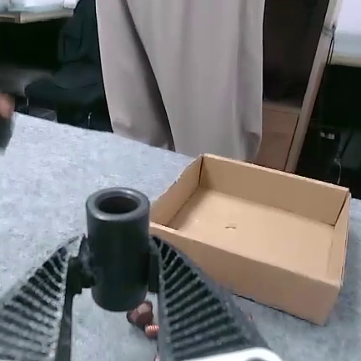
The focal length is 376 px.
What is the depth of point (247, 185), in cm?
41.2
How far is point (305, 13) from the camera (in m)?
1.17
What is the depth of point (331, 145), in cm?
152.9
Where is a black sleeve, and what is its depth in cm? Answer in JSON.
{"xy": [119, 245], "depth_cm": 11.4}
